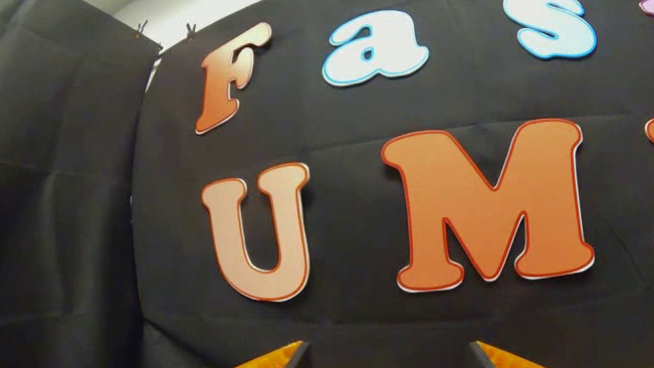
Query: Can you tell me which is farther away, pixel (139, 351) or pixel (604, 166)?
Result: pixel (139, 351)
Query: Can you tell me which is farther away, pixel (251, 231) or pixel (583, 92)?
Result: pixel (251, 231)
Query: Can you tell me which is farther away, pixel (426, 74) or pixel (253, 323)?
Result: pixel (253, 323)
